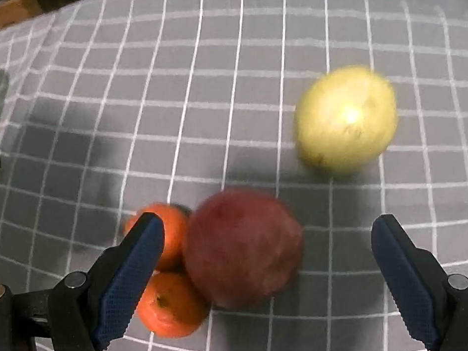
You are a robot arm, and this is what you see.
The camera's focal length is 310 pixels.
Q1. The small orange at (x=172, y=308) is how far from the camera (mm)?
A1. 153 mm

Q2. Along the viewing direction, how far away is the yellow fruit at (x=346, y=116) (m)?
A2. 0.184 m

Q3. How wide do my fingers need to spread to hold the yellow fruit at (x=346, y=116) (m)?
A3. 0.069 m

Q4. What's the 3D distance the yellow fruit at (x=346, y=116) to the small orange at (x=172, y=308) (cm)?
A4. 15.7 cm

